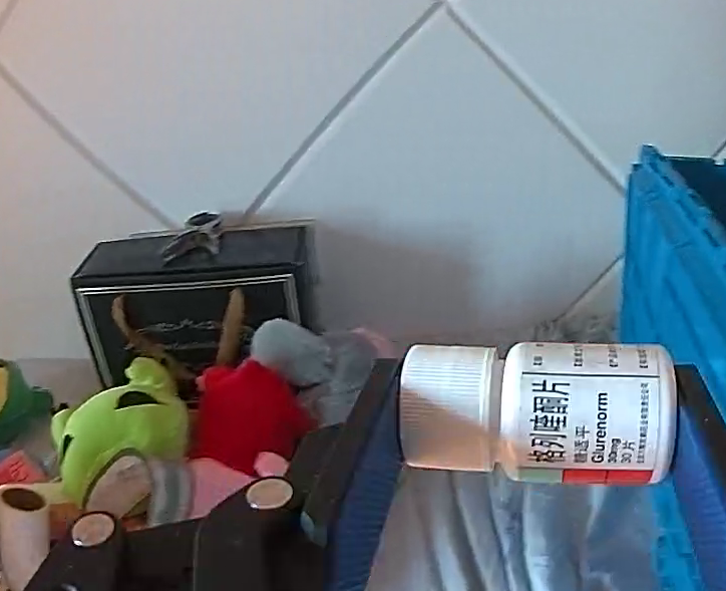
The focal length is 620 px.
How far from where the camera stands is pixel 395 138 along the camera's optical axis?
0.672 metres

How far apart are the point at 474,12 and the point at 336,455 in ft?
2.042

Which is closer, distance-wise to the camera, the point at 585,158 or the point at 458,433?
the point at 458,433

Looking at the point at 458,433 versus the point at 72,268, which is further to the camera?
the point at 72,268

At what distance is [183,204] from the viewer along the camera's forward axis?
69.9 cm

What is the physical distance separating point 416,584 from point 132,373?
1.000 ft

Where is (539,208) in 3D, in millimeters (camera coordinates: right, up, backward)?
(211, 104, -714)

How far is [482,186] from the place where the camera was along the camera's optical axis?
70.0cm

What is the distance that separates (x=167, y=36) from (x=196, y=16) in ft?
0.126

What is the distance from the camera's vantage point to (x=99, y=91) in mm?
636

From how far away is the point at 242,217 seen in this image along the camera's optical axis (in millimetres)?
707

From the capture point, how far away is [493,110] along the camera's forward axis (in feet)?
2.166

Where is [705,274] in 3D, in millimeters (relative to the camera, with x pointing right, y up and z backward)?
(191, 9, -309)

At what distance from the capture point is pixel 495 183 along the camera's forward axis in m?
0.699

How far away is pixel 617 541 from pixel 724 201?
314mm

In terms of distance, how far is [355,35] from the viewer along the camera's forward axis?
0.621 metres

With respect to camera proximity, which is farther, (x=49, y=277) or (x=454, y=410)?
(x=49, y=277)

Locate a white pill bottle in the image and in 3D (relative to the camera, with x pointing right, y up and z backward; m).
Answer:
(539, 413), at (0.031, -0.022, -0.107)
